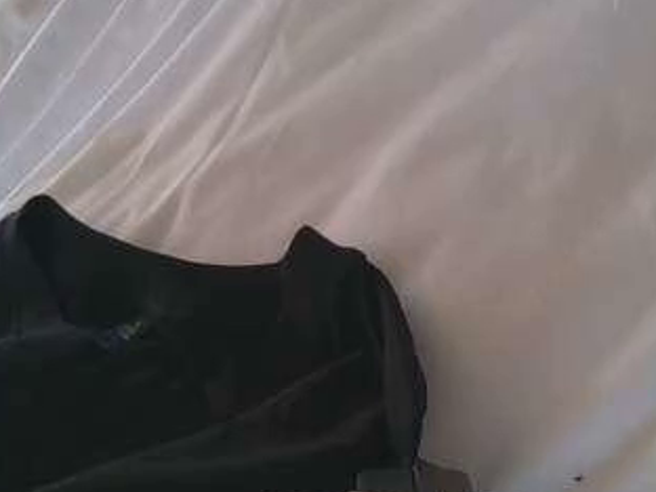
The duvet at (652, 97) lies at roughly 26.6 cm from the camera.
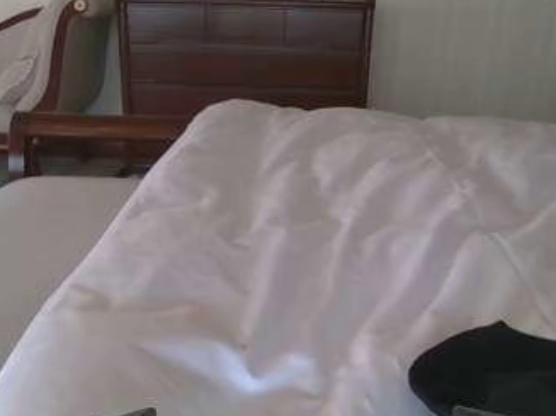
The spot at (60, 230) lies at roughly 130.0 cm from the camera.
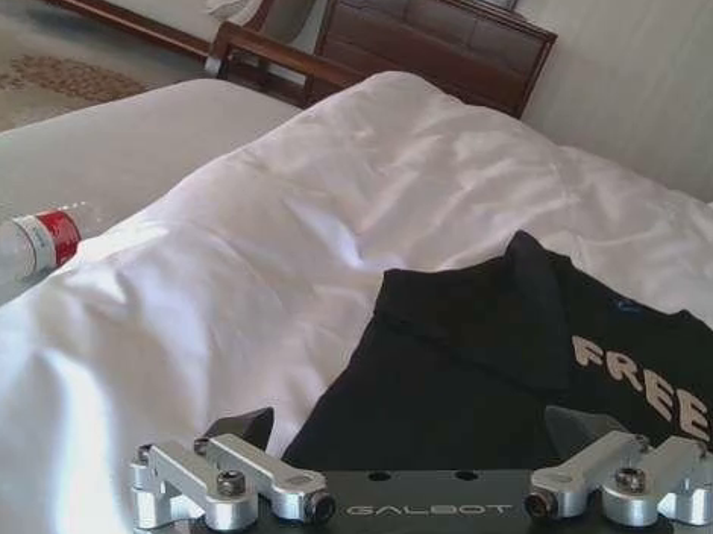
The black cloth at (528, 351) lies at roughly 51.0 cm from the camera.
